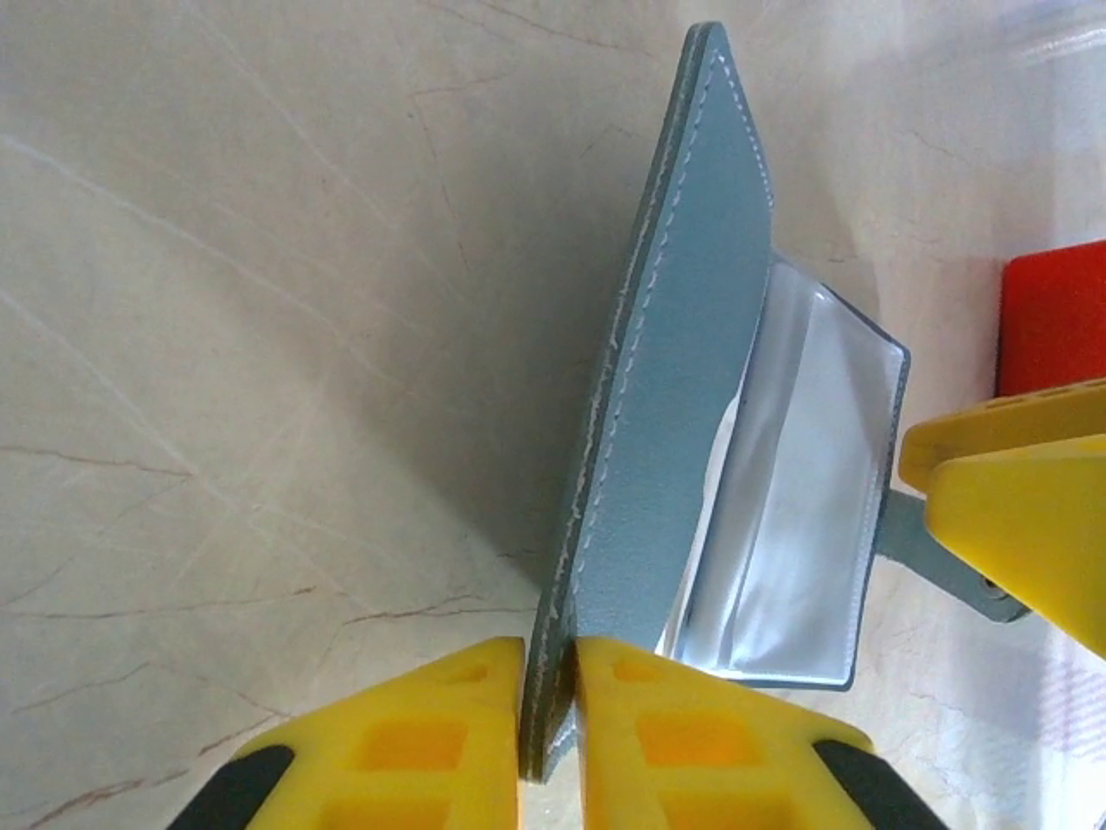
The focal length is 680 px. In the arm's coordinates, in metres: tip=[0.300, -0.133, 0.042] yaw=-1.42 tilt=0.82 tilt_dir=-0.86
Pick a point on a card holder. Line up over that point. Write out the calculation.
Card holder: at (683, 346)
Going straight down, the gripper lands at: (444, 625)
Gap right in the image ≈ 0.029 m
Gap up in the image ≈ 0.045 m
Image right, in the arm's axes = (cos(yaw), sin(yaw)) = (cos(-1.42), sin(-1.42)) = (0.150, -0.989)
Image up, in the arm's axes = (-sin(yaw), cos(yaw)) = (0.989, 0.150)
Move = gap right × image right + gap up × image up = 0.029 × (0.150, -0.989) + 0.045 × (0.989, 0.150) = (0.049, -0.022) m
Goal = tip + move = (0.300, -0.133) + (0.049, -0.022) = (0.349, -0.155) m
Distance to move = √(0.049² + (-0.022)²) = 0.054 m
Lined up to begin with (within 0.02 m)? 0.054 ≥ 0.02, so no
